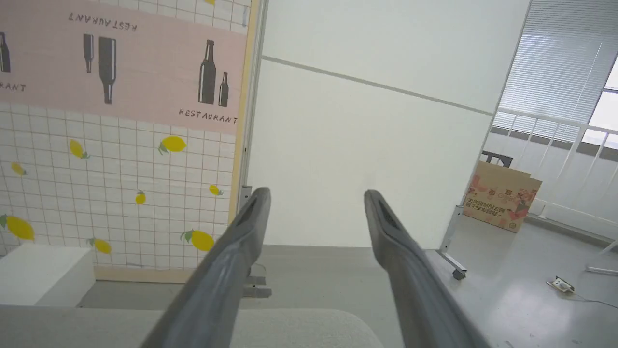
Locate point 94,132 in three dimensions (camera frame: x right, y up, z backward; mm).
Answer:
(-633, 121, -684)

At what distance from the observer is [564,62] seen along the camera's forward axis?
195.6 centimetres

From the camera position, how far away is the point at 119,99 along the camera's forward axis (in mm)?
673

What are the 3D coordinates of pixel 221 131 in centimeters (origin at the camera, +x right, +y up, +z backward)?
(-27.7, 13.3, -75.5)

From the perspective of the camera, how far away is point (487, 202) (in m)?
2.048

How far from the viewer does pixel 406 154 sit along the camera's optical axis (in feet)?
3.613

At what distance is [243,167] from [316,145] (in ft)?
1.041

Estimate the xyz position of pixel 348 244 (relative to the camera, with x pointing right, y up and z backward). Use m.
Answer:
(0.197, -0.356, -1.197)

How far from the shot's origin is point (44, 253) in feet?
2.387

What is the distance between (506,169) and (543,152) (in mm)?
663

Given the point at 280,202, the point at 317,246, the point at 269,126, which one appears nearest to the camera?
the point at 269,126

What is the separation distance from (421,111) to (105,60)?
1134 millimetres

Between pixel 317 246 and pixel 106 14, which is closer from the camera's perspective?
pixel 106 14

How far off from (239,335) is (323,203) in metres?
0.743

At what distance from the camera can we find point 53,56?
0.606m

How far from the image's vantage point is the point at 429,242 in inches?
51.11

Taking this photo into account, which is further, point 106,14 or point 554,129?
point 554,129

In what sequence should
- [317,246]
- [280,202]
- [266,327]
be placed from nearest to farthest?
1. [266,327]
2. [280,202]
3. [317,246]

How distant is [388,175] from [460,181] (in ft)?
1.347

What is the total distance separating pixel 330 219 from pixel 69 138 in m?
0.981

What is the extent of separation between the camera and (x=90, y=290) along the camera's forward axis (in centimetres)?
80.0

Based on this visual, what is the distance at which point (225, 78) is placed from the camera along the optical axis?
0.714m
